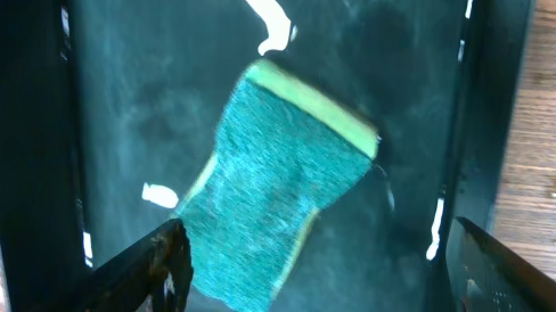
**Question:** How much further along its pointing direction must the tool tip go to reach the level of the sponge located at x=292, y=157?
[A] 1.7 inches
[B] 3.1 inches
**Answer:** [A]

